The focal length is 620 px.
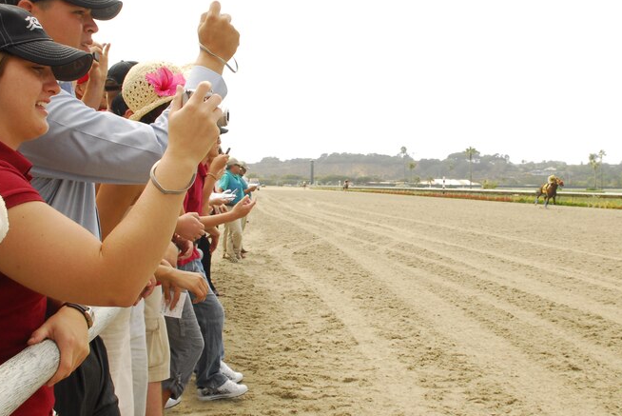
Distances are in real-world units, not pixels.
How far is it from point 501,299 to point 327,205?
2262 cm

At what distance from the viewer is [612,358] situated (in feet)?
16.6

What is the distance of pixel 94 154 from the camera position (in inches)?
73.7

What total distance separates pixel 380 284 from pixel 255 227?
9588mm

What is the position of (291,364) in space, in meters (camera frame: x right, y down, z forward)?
(-0.16, 1.33, 5.36)

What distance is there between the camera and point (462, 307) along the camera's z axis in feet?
23.0

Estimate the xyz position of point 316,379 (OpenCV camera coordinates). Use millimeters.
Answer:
(48, 1355, 4953)

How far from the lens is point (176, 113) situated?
1.49 m

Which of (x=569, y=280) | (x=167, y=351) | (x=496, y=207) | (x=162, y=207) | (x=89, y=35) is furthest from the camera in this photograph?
(x=496, y=207)

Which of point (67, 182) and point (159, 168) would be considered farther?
point (67, 182)

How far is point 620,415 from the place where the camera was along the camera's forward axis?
13.1 ft

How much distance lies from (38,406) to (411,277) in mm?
7739

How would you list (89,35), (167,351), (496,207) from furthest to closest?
(496,207)
(167,351)
(89,35)

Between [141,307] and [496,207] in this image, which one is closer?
[141,307]

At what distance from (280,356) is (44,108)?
13.9ft

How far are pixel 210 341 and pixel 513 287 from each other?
4.84 m

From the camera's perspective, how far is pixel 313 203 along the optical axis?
32240 mm

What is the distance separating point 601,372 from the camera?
15.6ft

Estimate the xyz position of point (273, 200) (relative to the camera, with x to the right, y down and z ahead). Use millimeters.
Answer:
(-2252, -487, 37810)

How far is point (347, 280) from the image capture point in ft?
29.4

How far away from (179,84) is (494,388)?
3272 mm

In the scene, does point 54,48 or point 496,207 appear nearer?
point 54,48

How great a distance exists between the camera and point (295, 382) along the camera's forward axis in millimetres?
4919
